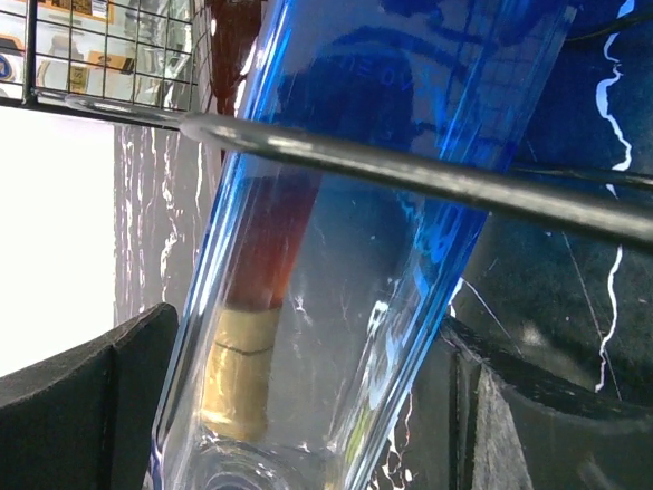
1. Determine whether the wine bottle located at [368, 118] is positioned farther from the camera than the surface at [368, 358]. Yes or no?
No
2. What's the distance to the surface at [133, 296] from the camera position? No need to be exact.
58 cm
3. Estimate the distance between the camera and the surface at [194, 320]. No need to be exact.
12 cm
